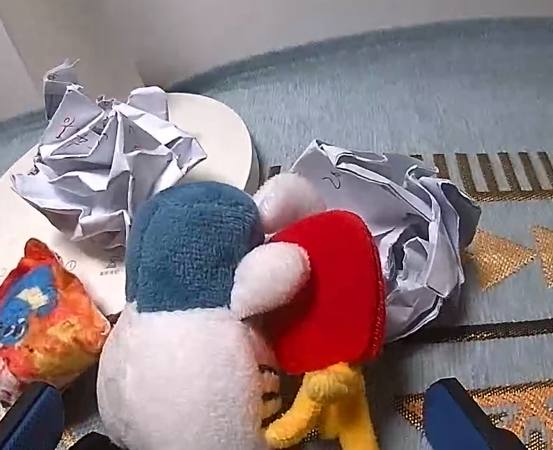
Query: Looking at this photo, what's the depth of the plush toy at (193, 361)?
[A] 6.2 in
[B] 3.2 in
[C] 24.1 in
[D] 12.2 in
Result: B
Query: How far does the camera sit from pixel (161, 363)?
[A] 6.4 in
[B] 12.8 in
[C] 3.2 in
[D] 1.6 in
Result: C
Query: What is the distance between the camera and pixel (326, 254)?
[A] 3.4 in
[B] 7.4 in
Result: A
Query: How far is pixel (161, 363) to the plush toy at (193, 361)?
Result: 0.3 in
Query: please estimate depth for pixel (402, 313)
[A] 3.9 in
[B] 8.5 in
[C] 1.8 in
[D] 0.8 in
Result: A
Query: At what distance from the camera does pixel (73, 141) appear?
[A] 9.1 in
[B] 5.2 in
Result: B
Query: Please report the distance between the lens and pixel (535, 82).
[A] 5.1 in
[B] 7.9 in
Result: B
